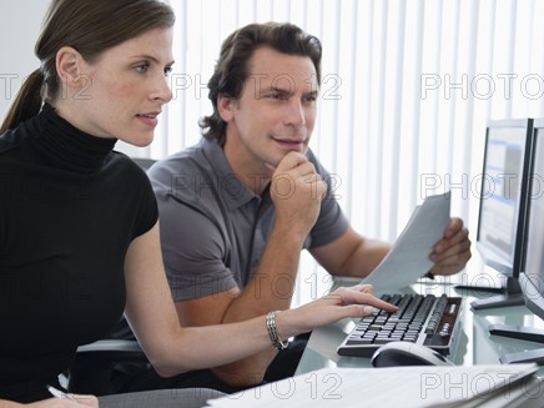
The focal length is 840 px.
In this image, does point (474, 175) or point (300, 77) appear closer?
point (300, 77)

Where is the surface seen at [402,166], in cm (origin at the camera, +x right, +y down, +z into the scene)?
(55, -16, 356)

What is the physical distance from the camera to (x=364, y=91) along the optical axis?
3.53 metres

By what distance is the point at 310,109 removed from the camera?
6.87 feet

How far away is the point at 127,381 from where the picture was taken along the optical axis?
67.8 inches

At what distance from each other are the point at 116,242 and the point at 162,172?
1.67ft

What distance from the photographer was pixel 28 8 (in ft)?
12.0

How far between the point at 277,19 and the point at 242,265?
1.84 meters

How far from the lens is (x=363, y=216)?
3585mm

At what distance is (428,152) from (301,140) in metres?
1.59

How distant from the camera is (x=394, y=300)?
177 centimetres

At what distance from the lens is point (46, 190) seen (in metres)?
1.36

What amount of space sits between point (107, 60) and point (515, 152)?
92cm

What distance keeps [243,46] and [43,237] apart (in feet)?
3.13

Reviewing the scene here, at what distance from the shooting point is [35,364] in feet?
4.41

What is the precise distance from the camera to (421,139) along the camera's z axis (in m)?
3.54

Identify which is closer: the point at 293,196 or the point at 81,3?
the point at 81,3

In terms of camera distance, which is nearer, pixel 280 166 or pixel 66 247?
pixel 66 247

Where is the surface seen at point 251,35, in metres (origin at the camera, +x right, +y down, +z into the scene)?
(-0.05, -0.42, 2.12)

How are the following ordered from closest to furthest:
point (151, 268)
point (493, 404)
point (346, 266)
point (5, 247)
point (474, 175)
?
point (493, 404) < point (5, 247) < point (151, 268) < point (346, 266) < point (474, 175)

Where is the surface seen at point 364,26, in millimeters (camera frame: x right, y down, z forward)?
(390, -743, 3526)

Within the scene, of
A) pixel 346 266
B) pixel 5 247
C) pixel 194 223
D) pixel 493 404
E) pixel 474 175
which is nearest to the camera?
pixel 493 404

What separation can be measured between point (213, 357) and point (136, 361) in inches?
8.5
